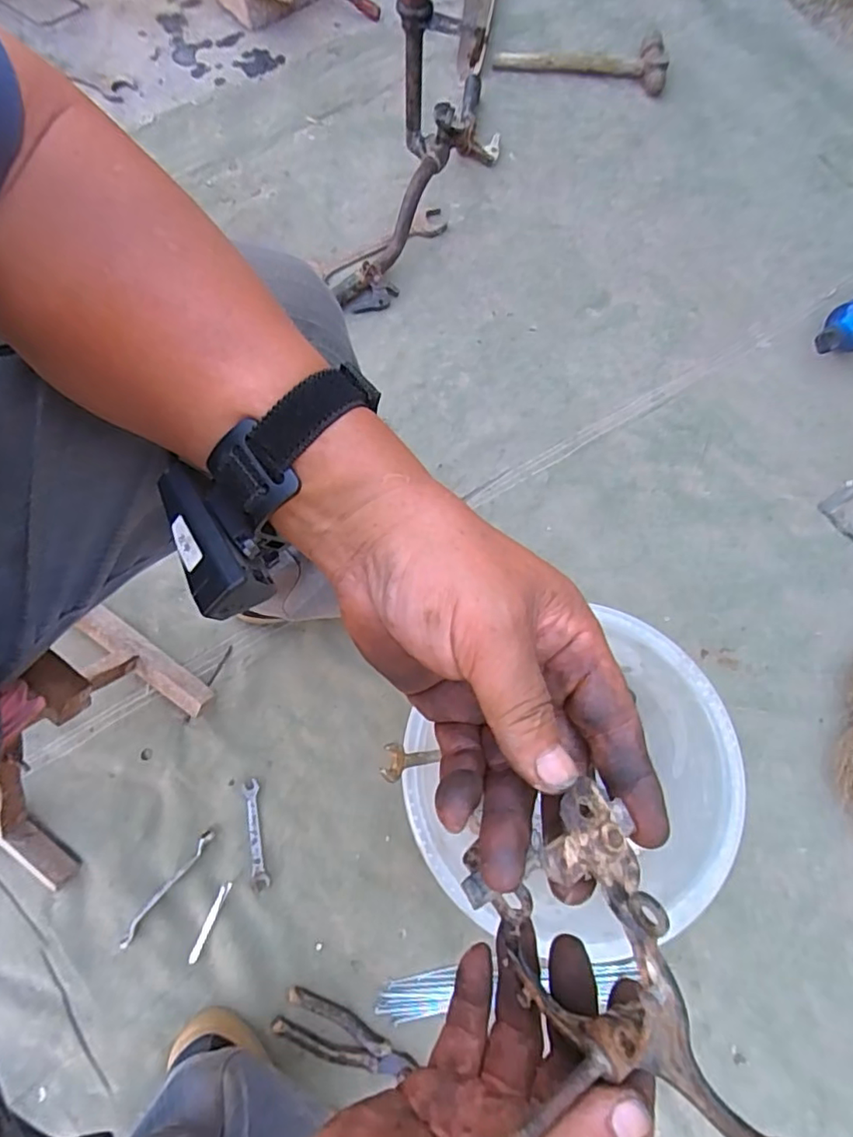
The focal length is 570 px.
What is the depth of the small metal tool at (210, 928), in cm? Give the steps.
Edges: (228, 881), (190, 965)
True span across the view ≈ 10.4 cm
Apparent span = √((228 − 190)² + (965 − 881)²) = 92 px
Depth = focal length × true span ÷ apparent span = 570 × 10.4 ÷ 92 = 64.4 cm
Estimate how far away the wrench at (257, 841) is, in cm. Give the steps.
Edges: (249, 779), (262, 890)
True span across the view ≈ 13.1 cm
Apparent span = √((262 − 249)² + (890 − 779)²) = 112 px
Depth = focal length × true span ÷ apparent span = 570 × 13.1 ÷ 112 = 66.7 cm
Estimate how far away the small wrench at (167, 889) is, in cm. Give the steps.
Edges: (213, 830), (119, 947)
True span across the view ≈ 17.0 cm
Apparent span = √((213 − 119)² + (947 − 830)²) = 150 px
Depth = focal length × true span ÷ apparent span = 570 × 17.0 ÷ 150 = 64.6 cm
